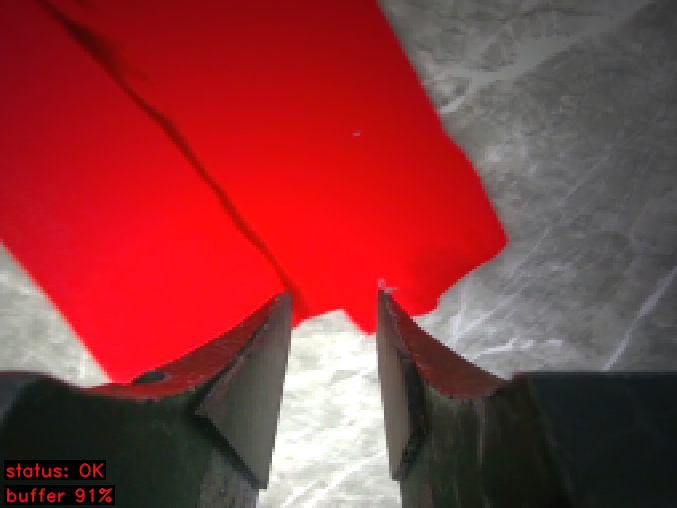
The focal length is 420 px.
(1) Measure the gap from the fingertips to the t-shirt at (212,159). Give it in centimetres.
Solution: 10.4 cm
